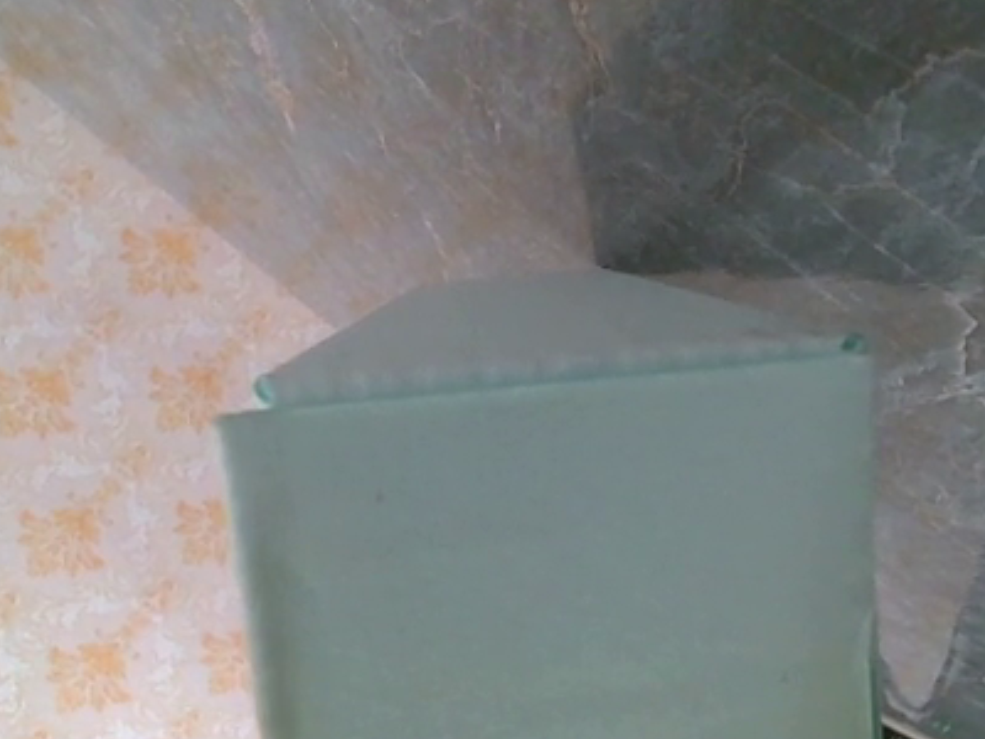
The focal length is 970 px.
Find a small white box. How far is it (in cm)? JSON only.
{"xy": [552, 513], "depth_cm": 5.9}
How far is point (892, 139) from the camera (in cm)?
10.9
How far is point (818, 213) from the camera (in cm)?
13.2
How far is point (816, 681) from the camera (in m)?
0.063
